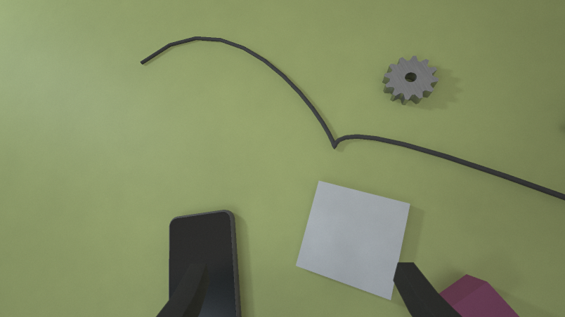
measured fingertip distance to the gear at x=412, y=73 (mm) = 198
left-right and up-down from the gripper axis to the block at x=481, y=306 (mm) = right 117 and down 37
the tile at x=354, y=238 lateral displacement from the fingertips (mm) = right 50
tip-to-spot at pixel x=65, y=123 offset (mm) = left 292, up 31 and forward 211
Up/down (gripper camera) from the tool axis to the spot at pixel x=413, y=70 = up
